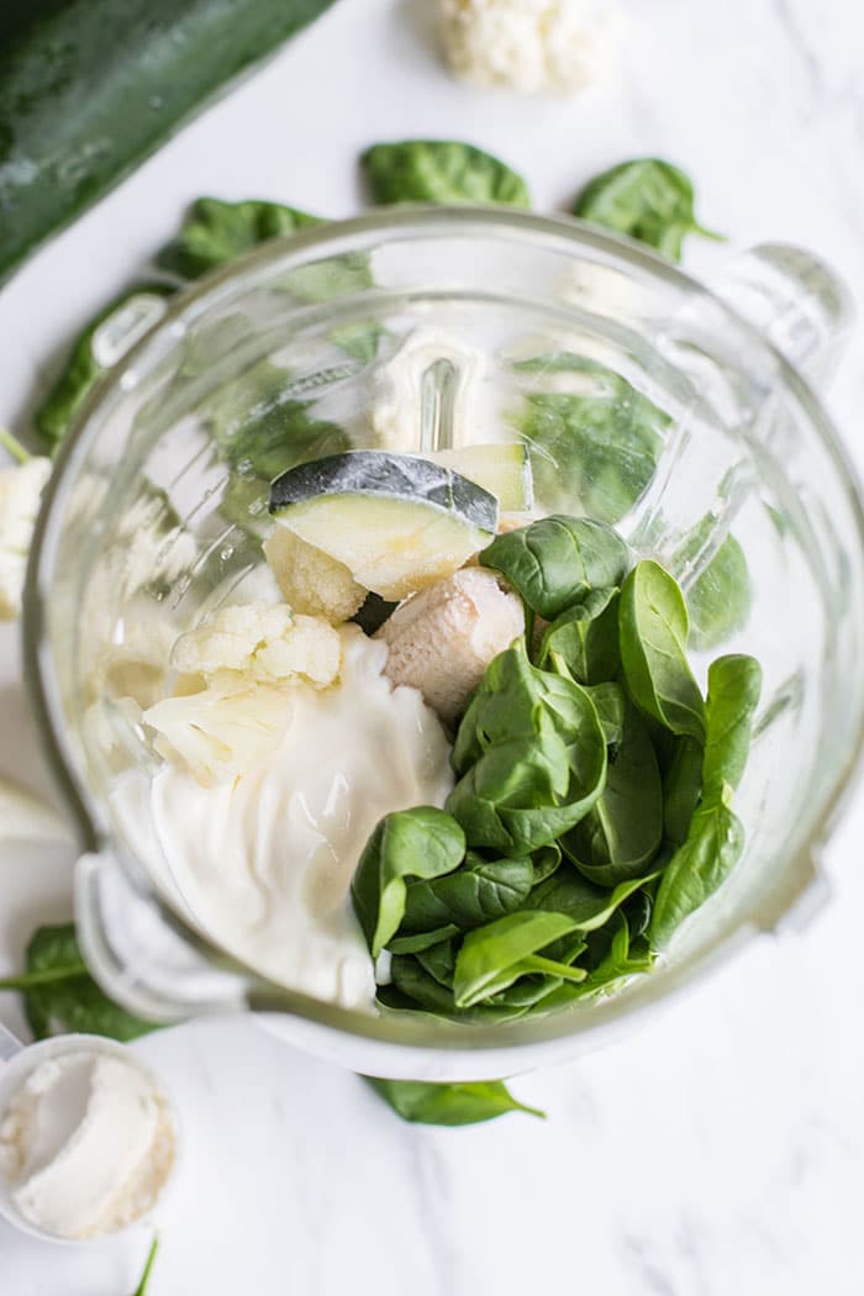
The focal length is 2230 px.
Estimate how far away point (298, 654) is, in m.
0.448
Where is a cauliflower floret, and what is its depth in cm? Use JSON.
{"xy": [261, 647], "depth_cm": 44.8}
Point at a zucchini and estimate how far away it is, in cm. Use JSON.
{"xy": [386, 517], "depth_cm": 44.4}
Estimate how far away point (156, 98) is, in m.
0.572
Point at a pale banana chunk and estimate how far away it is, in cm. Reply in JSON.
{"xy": [451, 637], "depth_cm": 44.2}
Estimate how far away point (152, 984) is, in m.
0.415
